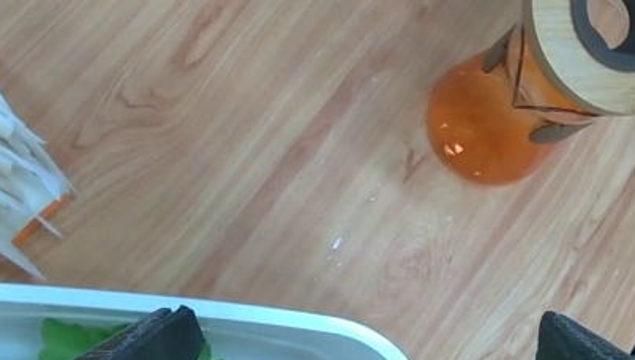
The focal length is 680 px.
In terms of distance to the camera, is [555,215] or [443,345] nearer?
[443,345]

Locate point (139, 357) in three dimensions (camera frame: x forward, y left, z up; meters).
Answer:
(0.119, 0.031, -0.031)

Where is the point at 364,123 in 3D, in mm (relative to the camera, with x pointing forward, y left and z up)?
(462, -32, 37)

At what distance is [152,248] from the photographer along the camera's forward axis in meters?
0.42

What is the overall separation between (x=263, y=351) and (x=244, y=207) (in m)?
0.09

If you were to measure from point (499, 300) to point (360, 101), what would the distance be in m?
0.16

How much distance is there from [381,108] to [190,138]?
12.8cm

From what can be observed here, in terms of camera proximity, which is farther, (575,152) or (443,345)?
(575,152)

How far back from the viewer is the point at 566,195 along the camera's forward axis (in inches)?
18.68

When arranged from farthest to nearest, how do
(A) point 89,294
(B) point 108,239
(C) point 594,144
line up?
(C) point 594,144
(B) point 108,239
(A) point 89,294

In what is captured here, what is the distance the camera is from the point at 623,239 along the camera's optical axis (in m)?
0.47

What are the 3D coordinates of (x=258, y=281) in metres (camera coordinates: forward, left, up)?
(0.427, 0.036, -0.064)

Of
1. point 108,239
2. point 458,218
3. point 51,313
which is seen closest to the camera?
point 51,313

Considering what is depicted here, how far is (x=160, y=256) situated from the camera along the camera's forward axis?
0.42 metres

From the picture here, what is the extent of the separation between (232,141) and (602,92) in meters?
0.23

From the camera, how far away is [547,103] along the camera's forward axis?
33.9cm

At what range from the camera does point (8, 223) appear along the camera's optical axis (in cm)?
35.0

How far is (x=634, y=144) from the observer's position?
1.617 feet

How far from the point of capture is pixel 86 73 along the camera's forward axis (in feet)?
1.45

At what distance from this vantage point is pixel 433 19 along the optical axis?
48.9cm

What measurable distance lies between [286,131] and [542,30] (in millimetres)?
187

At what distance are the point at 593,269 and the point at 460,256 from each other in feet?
0.33

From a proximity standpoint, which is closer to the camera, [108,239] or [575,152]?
[108,239]
